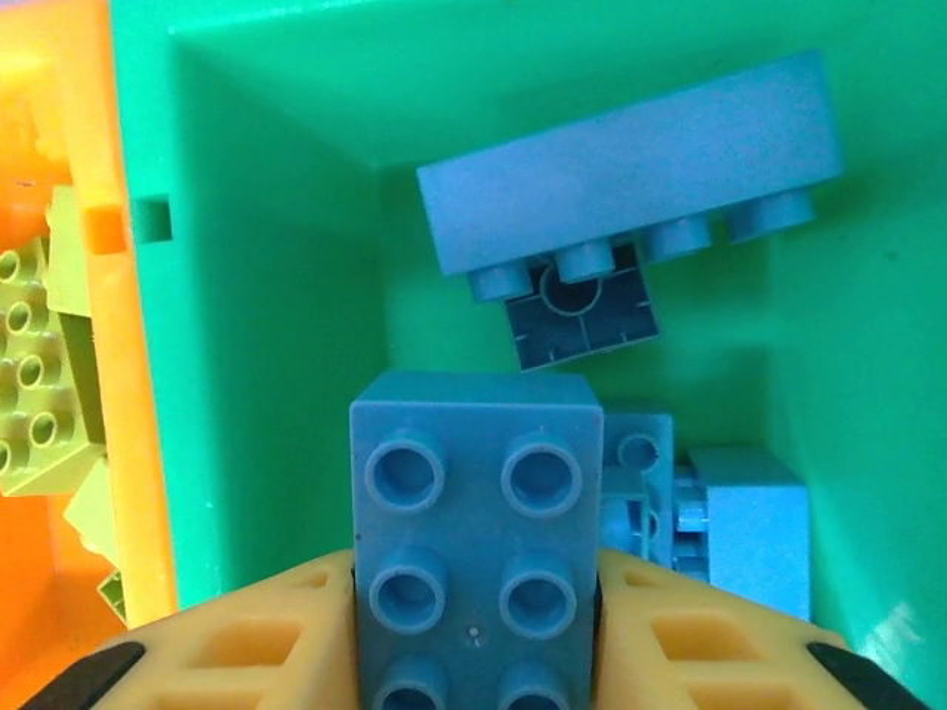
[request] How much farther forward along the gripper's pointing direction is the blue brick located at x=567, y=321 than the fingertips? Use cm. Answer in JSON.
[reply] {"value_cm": 4.8}
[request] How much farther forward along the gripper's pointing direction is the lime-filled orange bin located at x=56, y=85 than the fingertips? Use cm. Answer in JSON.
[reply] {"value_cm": 2.9}
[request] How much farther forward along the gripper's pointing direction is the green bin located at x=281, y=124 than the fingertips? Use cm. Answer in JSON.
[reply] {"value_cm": 4.9}
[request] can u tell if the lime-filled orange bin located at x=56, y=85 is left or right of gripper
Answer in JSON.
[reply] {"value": "left"}
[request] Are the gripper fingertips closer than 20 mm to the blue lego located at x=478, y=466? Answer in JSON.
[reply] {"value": false}
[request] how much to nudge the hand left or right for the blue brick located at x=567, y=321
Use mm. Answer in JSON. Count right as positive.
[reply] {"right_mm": 20}
